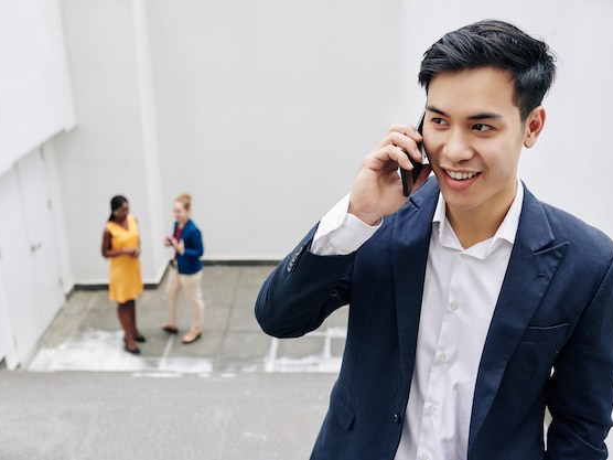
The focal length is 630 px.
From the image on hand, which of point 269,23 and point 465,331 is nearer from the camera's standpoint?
point 465,331

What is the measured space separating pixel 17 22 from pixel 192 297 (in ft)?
12.0

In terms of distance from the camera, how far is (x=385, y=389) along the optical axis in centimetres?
175

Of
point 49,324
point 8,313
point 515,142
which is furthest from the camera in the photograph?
point 49,324

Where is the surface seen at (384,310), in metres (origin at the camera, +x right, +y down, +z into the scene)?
(0.21, 0.22, 1.70)

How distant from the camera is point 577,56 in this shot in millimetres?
3107

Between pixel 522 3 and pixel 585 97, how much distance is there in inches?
42.7

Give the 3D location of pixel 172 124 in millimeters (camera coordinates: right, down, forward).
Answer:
(-2003, -1582, 9408)

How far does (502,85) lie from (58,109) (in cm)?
777

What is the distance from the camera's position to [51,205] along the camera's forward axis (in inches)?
342

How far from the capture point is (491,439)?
5.52 ft

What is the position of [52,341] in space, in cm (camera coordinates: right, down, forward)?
(-322, 141, 797)

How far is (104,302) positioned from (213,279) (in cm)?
168

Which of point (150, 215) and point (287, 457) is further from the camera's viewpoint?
point (150, 215)

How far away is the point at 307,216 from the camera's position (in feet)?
32.9

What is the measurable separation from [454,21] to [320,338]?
416 cm

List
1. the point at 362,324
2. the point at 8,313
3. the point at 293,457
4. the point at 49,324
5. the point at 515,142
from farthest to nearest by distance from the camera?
the point at 49,324 > the point at 8,313 > the point at 293,457 > the point at 362,324 > the point at 515,142

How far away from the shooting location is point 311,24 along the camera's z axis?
29.5ft

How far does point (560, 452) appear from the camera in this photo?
1751 millimetres

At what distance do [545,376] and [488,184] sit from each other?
55cm

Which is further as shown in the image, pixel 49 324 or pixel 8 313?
pixel 49 324

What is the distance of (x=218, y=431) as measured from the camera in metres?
3.76

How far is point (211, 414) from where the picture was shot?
3.93 m
